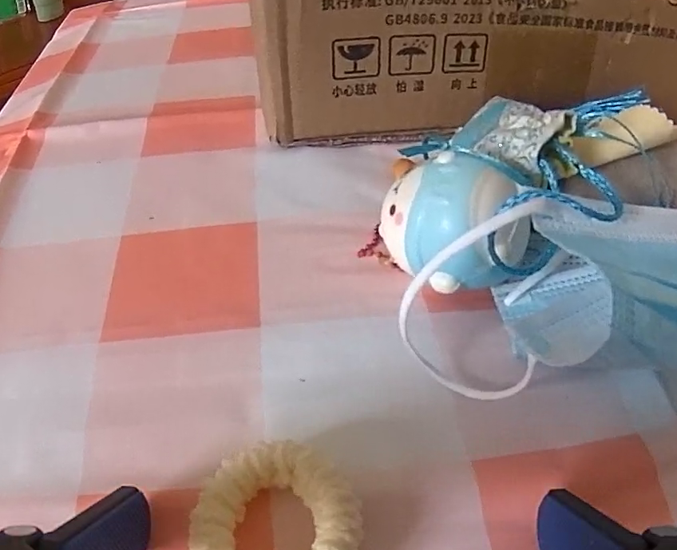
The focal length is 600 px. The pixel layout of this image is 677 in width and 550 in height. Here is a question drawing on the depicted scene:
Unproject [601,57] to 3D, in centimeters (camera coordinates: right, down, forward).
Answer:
(12.4, -10.8, 25.3)

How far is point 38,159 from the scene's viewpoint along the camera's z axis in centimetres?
26.5

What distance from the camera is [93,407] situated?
168 millimetres

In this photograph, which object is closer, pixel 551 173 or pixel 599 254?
pixel 599 254

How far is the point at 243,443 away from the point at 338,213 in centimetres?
10.6

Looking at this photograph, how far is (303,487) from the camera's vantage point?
0.14 meters

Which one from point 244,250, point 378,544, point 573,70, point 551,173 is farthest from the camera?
point 573,70

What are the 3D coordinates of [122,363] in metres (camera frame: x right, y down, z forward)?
(-0.069, 0.027, 0.180)

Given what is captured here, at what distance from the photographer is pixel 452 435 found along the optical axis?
16.1 centimetres

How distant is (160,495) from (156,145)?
0.584 feet

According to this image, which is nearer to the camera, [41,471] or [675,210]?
[41,471]

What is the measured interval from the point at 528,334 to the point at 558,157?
0.08 metres

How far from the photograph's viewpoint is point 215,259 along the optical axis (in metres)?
0.22

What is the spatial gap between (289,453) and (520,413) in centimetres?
7.0

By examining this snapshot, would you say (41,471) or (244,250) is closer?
(41,471)

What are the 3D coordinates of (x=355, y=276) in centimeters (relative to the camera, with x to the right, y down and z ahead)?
(0.6, 0.1, 20.9)

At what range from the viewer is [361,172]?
0.26m

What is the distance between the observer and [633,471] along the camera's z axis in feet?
0.49

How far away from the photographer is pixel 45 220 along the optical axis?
0.762ft

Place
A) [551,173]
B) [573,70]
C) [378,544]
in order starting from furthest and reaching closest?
[573,70] > [551,173] > [378,544]

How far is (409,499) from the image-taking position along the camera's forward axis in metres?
0.15

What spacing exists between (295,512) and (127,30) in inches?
14.89

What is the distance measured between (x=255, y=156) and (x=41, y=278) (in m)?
0.11
